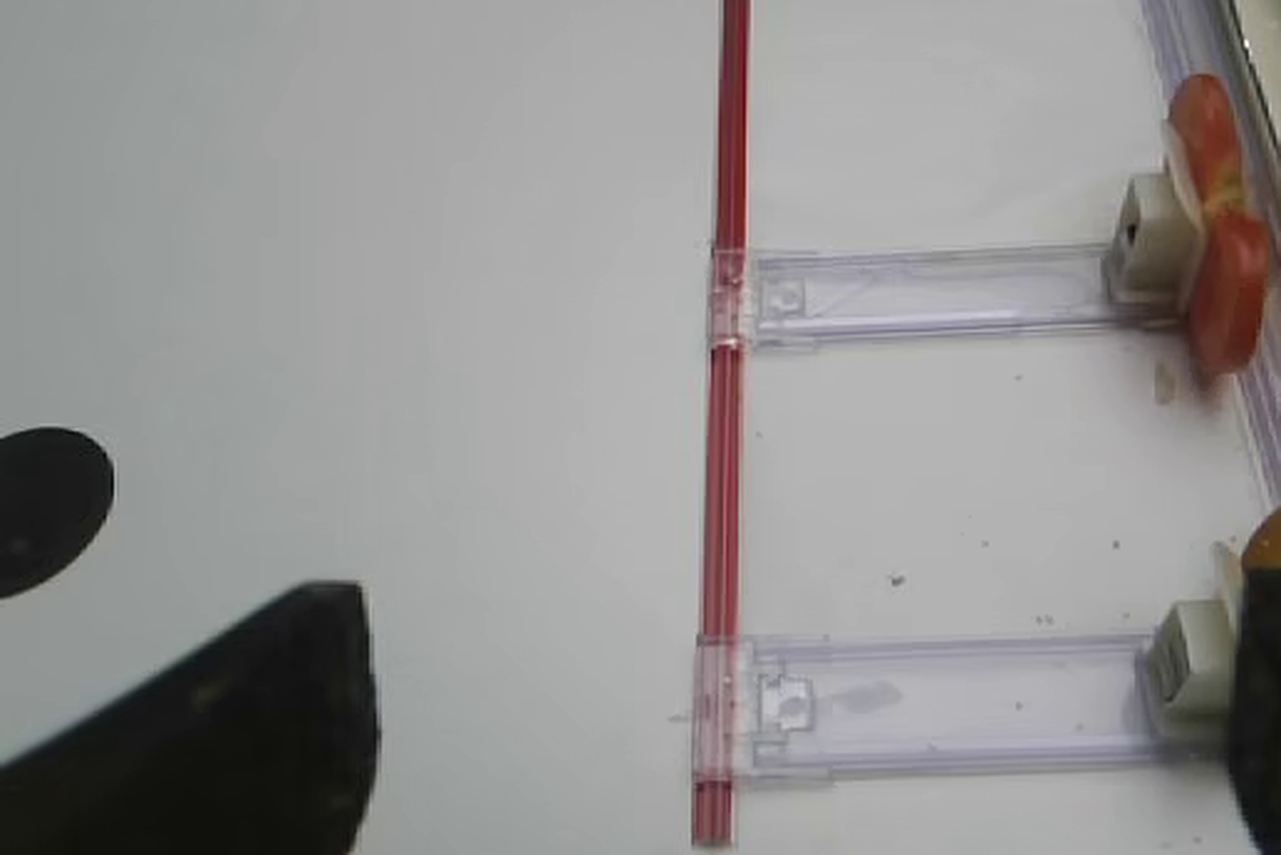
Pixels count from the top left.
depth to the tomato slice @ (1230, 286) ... 33.8 centimeters
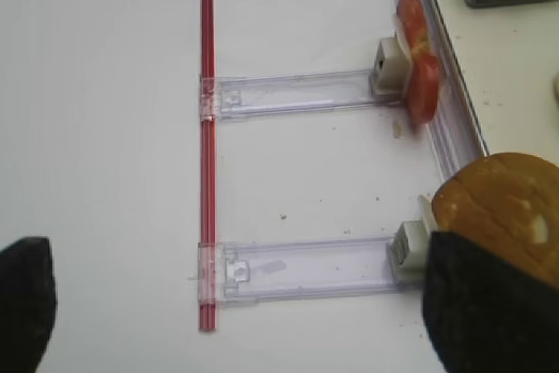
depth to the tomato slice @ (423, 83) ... 33.7 centimeters
